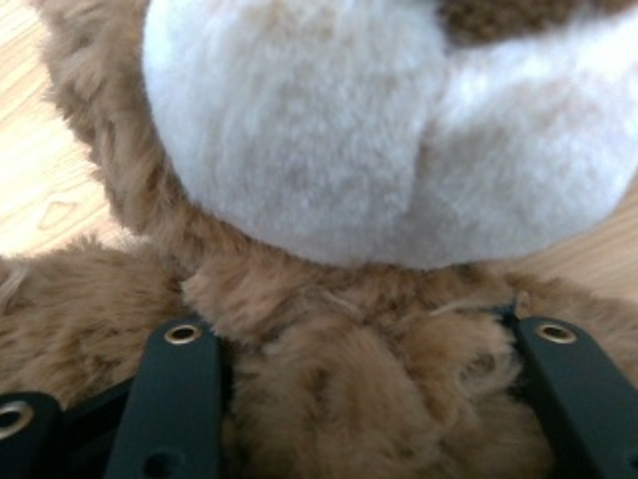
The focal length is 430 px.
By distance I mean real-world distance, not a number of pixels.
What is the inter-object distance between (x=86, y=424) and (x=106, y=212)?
13.7cm

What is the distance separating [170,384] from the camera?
0.062 metres

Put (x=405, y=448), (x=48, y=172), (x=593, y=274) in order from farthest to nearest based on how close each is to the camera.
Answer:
(x=48, y=172), (x=593, y=274), (x=405, y=448)

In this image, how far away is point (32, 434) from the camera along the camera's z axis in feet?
0.175

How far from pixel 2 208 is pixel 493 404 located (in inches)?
8.62

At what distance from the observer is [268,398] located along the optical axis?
0.069 meters

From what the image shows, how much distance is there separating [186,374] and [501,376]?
0.166 ft

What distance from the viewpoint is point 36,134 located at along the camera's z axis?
7.85 inches

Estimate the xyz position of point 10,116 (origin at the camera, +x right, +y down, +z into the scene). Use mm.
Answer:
(-152, -60, 205)

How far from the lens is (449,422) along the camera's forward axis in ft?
0.220

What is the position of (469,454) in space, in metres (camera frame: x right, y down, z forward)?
(0.023, 0.033, 0.067)

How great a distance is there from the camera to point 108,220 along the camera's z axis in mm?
182

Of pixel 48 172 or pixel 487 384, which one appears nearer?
pixel 487 384

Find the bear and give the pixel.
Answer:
(395, 128)

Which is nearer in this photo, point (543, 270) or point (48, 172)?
point (543, 270)

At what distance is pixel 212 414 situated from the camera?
0.057 metres

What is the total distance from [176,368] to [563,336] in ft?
0.217

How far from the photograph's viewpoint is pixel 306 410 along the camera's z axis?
6.8 cm
